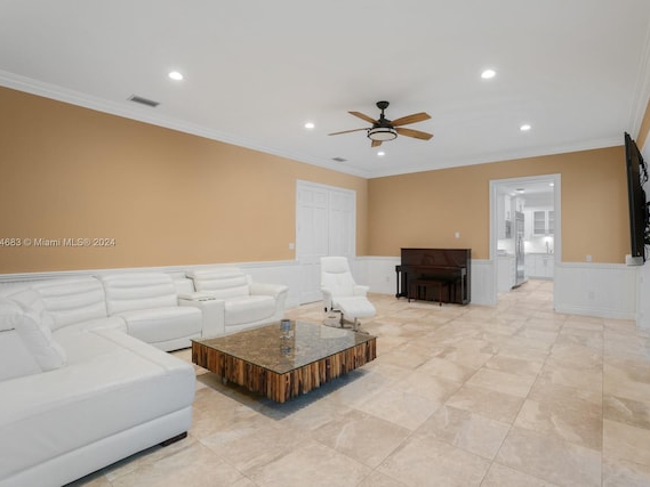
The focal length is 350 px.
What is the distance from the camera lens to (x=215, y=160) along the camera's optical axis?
5.41 m

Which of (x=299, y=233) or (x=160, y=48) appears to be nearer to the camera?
(x=160, y=48)

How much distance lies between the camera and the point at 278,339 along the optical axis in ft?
10.8

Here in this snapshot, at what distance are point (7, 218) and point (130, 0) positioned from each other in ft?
8.66

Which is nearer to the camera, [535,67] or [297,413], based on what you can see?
[297,413]

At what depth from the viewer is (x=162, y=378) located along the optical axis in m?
2.09

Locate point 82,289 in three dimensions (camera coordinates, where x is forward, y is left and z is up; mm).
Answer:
(3782, 2536, -480)

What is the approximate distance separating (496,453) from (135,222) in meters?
4.52

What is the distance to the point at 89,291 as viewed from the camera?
384 centimetres

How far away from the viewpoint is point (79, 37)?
2.97m

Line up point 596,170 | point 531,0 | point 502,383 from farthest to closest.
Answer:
point 596,170
point 502,383
point 531,0

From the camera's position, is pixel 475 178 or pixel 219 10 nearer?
pixel 219 10

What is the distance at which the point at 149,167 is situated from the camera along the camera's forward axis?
4.71 m

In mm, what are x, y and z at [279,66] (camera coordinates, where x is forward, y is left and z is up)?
(3409, 434, 1701)

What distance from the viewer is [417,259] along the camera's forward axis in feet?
23.4

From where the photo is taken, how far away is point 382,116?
13.4 feet

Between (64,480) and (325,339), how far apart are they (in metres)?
2.02

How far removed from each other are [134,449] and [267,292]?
310 centimetres

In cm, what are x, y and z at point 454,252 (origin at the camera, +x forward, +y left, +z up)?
(674, -250, -18)

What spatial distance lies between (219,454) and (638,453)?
2459 mm

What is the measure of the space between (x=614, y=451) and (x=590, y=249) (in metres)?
4.64

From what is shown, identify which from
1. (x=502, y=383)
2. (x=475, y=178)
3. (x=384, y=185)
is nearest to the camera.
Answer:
(x=502, y=383)

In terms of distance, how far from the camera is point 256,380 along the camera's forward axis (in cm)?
262
